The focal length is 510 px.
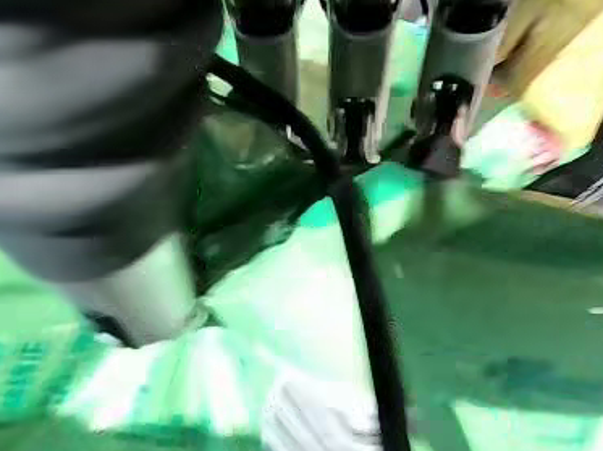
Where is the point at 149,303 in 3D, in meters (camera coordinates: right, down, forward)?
(-0.027, 0.014, 0.090)

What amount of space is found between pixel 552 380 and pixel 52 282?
0.092 meters

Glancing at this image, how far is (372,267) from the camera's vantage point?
0.282 ft

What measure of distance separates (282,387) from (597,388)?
2.33 inches

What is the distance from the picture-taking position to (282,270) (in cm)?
10.3

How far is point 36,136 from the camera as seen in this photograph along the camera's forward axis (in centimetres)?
5.6

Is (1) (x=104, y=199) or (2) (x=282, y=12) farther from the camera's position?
(2) (x=282, y=12)

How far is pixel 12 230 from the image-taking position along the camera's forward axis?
67mm

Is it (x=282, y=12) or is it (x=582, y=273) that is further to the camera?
(x=282, y=12)

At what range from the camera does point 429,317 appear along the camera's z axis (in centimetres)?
10.4

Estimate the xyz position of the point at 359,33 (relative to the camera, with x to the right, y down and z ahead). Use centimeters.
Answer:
(1.4, -4.7, 12.9)

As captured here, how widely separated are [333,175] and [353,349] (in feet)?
0.112

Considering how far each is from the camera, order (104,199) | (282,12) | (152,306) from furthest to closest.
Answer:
1. (282,12)
2. (152,306)
3. (104,199)

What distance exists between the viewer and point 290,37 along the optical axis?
5.43 inches

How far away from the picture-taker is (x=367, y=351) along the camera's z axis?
0.254 feet

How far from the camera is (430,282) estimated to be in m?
0.107

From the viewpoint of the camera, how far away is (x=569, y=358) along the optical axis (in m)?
0.100

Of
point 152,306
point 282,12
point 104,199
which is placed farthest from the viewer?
point 282,12

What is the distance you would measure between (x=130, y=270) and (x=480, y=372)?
0.069 m

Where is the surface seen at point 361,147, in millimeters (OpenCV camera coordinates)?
(18, -23, 156)

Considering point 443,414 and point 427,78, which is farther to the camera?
point 427,78

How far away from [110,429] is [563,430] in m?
0.094

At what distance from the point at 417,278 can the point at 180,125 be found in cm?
6.2
